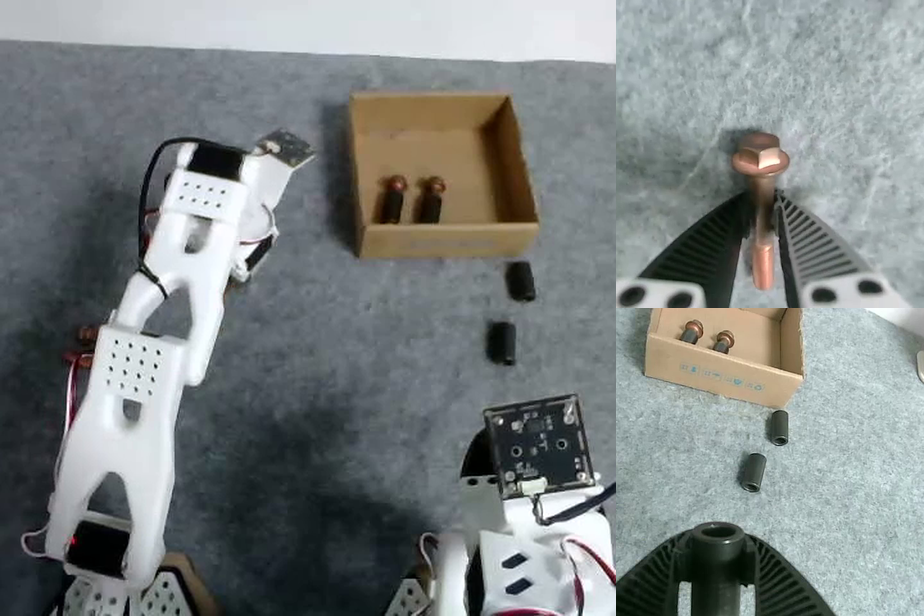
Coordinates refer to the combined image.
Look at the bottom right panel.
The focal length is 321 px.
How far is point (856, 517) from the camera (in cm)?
32.5
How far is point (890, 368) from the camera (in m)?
0.449
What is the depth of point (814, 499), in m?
0.321
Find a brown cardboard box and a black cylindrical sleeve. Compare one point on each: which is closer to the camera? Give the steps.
Brown cardboard box: pixel (720, 374), depth: about 31.3 cm
Black cylindrical sleeve: pixel (716, 594), depth: about 10.8 cm
Compare the depths: 10.8 < 31.3
Closer: black cylindrical sleeve
